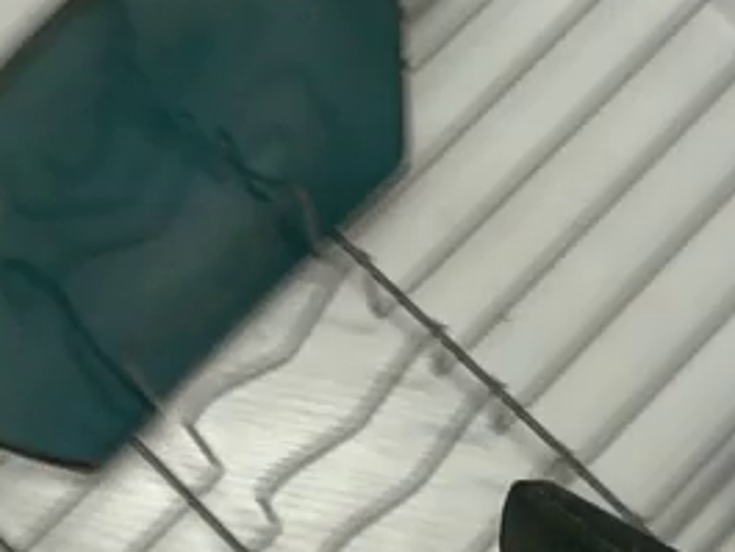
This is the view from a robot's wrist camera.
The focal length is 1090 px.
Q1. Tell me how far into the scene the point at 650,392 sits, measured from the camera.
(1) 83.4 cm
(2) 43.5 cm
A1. 2

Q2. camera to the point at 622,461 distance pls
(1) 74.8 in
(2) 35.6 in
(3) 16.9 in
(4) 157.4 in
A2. 3

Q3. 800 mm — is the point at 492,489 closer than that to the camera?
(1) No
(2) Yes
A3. 2

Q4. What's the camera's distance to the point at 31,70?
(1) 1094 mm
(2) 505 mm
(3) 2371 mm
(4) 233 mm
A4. 4

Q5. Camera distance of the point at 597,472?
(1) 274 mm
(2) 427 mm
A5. 2

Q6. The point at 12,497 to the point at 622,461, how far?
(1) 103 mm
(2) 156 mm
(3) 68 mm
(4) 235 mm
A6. 4

